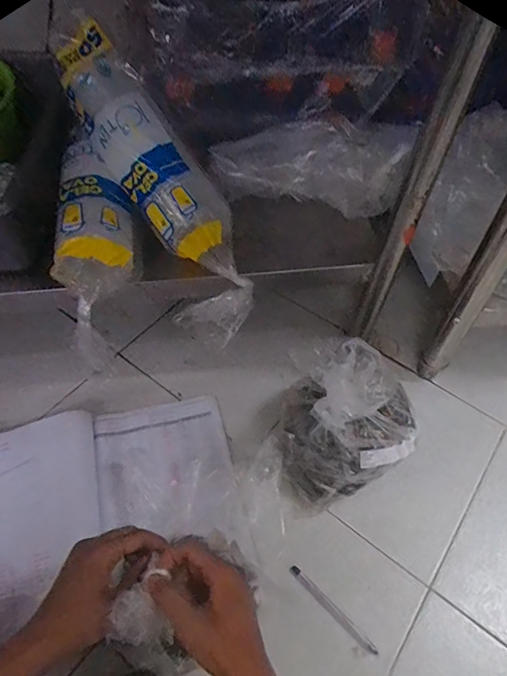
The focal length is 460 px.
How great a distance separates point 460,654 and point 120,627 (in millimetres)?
434

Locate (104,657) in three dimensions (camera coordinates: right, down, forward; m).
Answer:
(-0.177, 0.379, 0.546)

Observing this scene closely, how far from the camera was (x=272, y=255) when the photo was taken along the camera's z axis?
2.381ft

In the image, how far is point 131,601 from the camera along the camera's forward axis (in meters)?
0.415

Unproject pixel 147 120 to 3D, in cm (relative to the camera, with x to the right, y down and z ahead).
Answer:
(-14.4, -29.5, 62.3)

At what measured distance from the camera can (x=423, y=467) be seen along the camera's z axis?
71.8 cm

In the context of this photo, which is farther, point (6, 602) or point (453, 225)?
point (453, 225)

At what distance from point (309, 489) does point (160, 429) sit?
0.248 m

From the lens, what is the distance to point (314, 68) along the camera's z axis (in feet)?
2.161

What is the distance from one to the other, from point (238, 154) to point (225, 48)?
0.456ft

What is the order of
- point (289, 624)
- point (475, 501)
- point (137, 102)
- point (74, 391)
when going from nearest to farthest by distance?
point (289, 624), point (137, 102), point (475, 501), point (74, 391)

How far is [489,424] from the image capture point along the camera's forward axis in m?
0.762

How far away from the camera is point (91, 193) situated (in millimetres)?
562

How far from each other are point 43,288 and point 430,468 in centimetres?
61.9

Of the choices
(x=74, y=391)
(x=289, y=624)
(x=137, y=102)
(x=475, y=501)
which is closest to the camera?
(x=289, y=624)

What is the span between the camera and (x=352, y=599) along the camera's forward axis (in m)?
0.604

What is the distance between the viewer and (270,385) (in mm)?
824

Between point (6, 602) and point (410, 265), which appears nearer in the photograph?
point (6, 602)

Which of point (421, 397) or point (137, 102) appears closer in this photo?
point (137, 102)

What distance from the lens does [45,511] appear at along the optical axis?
62.6cm

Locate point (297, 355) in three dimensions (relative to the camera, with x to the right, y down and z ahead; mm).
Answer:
(79, 32, 823)

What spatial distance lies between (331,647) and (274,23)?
78.1cm

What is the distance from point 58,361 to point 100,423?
0.133 meters
